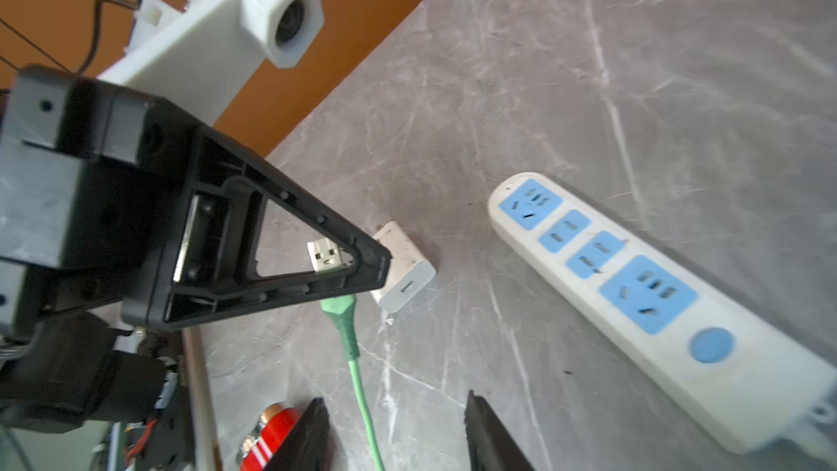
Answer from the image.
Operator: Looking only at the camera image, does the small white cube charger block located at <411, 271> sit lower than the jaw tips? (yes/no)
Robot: No
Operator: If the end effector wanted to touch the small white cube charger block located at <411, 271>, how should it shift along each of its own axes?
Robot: 1.0 cm to the right, 4.9 cm down and 15.3 cm forward
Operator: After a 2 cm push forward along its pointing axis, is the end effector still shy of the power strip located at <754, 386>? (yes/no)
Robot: Yes
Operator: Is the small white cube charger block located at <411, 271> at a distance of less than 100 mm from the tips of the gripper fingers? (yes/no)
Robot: No
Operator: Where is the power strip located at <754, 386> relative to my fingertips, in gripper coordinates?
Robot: 16.1 cm to the right, 3.1 cm down and 3.6 cm forward
